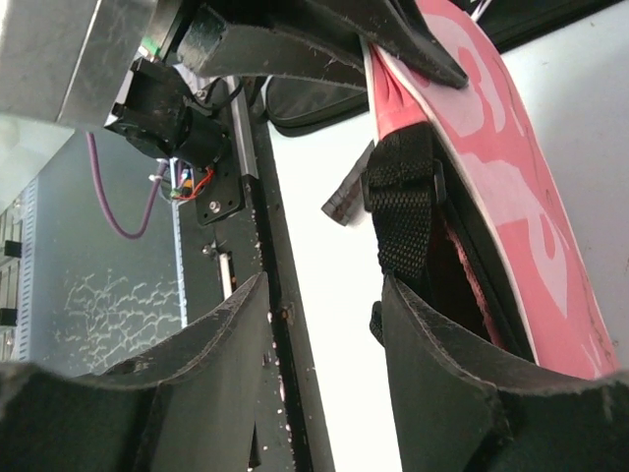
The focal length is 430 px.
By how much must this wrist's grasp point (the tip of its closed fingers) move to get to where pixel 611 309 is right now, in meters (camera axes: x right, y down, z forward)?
(0.213, 0.037, 0.150)

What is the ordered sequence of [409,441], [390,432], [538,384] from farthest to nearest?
[390,432], [409,441], [538,384]

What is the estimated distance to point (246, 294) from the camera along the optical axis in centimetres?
12.1

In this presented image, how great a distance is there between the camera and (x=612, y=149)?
1.057ft

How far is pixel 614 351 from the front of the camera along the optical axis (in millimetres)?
292

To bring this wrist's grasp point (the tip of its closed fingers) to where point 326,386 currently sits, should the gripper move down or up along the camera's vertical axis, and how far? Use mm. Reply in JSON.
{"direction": "down", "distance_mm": 127}

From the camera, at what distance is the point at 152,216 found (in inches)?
23.32

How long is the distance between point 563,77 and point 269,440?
1.414ft

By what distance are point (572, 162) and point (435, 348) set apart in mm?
325

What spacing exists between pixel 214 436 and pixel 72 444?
0.132 ft

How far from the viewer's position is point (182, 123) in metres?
0.47

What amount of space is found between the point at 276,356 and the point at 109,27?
0.39 m

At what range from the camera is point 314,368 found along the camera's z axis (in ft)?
1.37

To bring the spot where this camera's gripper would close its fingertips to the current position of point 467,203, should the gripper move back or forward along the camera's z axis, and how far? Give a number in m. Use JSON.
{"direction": "back", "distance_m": 0.018}

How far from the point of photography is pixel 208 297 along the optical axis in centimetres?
50.3

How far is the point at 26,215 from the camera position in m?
0.79

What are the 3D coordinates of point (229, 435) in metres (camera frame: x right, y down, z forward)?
(-0.017, 0.041, 0.086)

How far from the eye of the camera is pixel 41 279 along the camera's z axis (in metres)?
0.70

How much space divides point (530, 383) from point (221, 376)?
0.05 m

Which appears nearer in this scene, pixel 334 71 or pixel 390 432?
pixel 334 71

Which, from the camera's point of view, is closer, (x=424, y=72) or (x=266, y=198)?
(x=424, y=72)

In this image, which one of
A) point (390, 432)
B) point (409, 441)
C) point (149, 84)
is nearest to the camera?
point (409, 441)

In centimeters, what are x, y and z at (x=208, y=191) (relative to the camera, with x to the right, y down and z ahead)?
(-13.3, -5.6, 53.9)

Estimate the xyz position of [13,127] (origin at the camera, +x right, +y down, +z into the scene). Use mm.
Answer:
(-541, -195, 773)

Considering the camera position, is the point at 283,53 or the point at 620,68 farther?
the point at 620,68

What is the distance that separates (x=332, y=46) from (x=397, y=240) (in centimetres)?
7.7

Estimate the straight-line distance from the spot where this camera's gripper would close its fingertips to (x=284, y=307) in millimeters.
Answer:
313
